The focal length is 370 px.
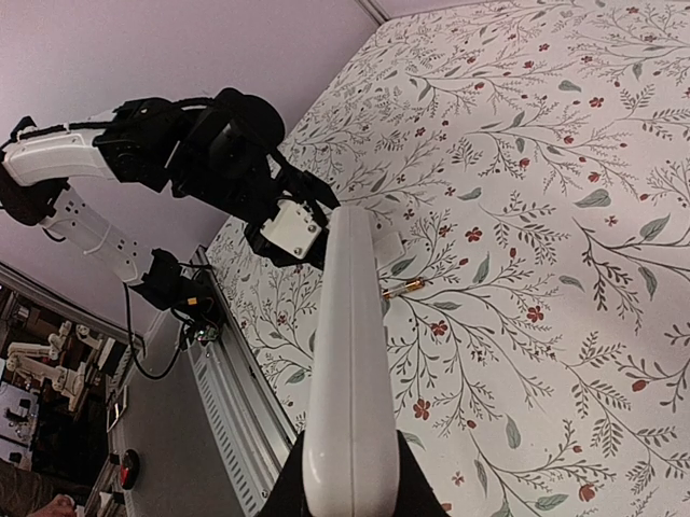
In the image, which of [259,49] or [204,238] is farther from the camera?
[204,238]

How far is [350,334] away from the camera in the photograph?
8.1cm

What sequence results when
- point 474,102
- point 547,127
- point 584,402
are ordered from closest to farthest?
point 584,402, point 547,127, point 474,102

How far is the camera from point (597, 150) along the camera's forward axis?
0.919 ft

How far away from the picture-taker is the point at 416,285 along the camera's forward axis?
35.3cm

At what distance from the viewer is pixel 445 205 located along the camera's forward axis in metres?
0.383

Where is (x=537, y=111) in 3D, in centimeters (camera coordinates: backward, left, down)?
(-35.0, -21.1, -16.2)

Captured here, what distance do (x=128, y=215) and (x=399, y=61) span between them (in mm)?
653

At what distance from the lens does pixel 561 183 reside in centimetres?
29.6

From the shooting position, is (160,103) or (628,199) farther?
(160,103)

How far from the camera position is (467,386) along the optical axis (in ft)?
0.900

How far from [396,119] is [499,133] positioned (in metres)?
0.192

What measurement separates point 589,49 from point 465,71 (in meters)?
0.186

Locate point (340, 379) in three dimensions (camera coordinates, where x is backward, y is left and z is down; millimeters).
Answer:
(-68, 1, 23)

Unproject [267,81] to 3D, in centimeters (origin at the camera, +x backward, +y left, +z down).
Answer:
(-75.6, 17.9, -39.8)

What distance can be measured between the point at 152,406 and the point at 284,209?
55.1 cm

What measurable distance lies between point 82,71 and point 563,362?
2.911 ft

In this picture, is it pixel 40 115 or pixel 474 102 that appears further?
pixel 40 115

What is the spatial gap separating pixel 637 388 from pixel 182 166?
41.2 centimetres

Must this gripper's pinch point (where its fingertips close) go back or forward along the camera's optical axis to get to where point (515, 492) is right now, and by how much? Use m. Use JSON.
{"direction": "forward", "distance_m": 0.112}

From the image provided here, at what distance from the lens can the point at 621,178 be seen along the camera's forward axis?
253 millimetres

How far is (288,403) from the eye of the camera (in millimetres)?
398

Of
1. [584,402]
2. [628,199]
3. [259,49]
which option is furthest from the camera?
[259,49]

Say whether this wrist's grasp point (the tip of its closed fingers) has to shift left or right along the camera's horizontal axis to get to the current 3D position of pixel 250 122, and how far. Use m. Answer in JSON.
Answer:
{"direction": "left", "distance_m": 0.081}

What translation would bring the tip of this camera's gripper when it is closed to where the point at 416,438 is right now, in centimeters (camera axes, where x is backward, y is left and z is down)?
(-18.7, -5.7, 10.0)

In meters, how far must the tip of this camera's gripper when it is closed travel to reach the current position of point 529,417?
0.199

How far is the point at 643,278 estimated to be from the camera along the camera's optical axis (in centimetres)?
21.2
